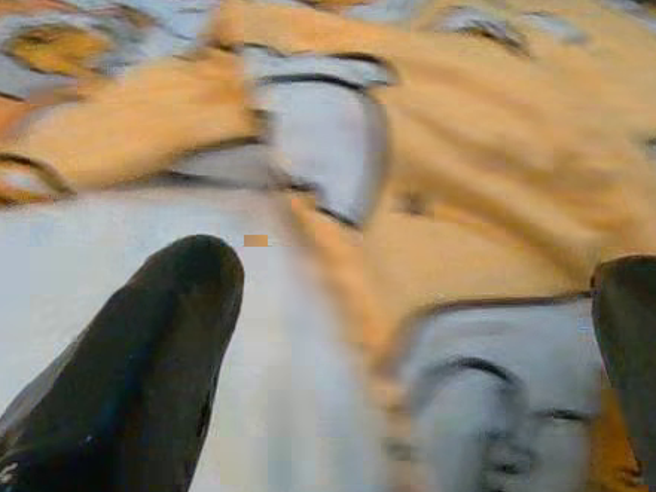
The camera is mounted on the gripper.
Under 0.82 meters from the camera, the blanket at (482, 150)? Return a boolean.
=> true
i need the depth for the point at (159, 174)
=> 0.421 meters
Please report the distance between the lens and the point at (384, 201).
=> 0.383 meters
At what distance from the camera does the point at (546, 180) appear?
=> 0.393 meters
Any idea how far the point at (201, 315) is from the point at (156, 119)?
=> 0.377 meters
